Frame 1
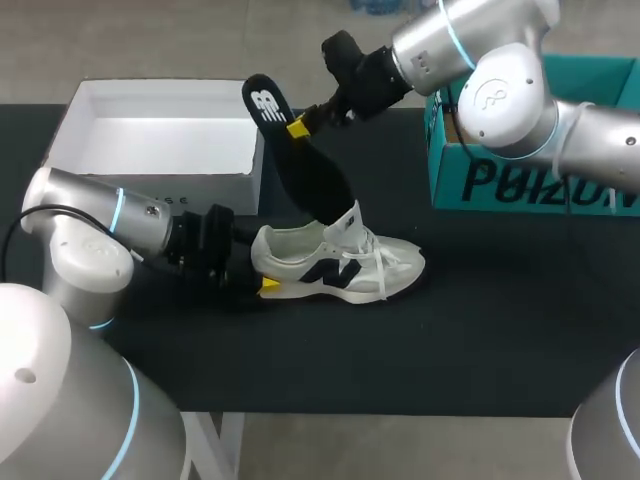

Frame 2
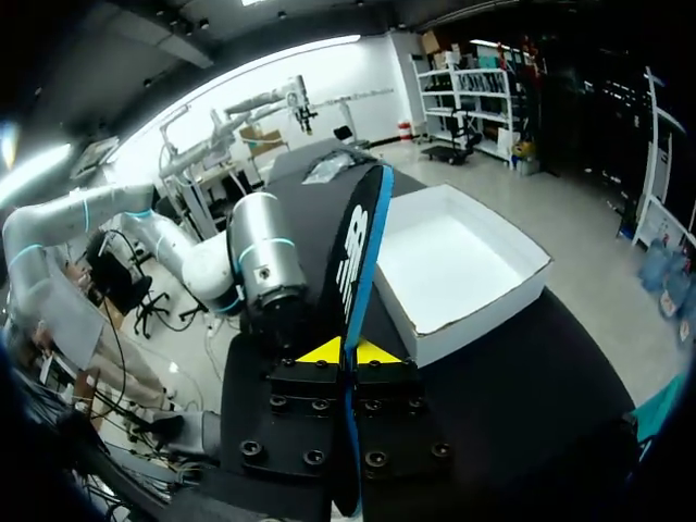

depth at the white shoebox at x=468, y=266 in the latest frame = 0.46 m
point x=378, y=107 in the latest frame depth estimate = 3.98 m
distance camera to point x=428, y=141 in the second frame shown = 4.17 m
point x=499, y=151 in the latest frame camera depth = 2.59 m
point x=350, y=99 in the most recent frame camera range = 3.12 m
